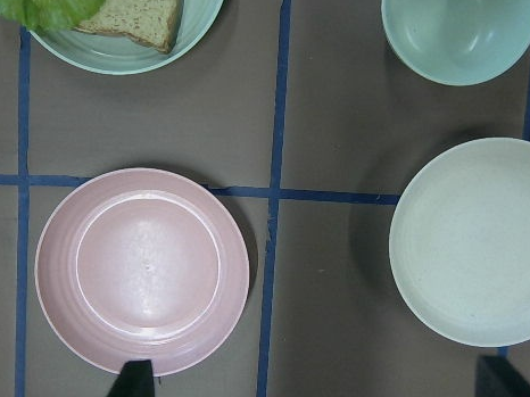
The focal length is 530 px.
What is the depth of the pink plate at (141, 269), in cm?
50.8
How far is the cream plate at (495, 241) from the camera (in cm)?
51.2
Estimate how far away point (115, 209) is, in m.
0.51
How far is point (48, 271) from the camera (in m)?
0.52
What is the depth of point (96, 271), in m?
0.52
